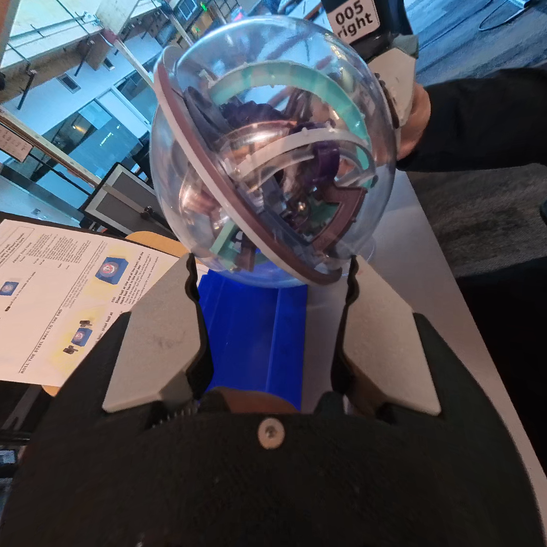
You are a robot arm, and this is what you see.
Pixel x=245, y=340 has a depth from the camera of 18.1 inches.
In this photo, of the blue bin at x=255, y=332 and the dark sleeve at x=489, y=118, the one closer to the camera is the dark sleeve.
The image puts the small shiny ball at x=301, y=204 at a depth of 3.9 inches.
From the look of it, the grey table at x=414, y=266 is 13.5 inches from the camera.
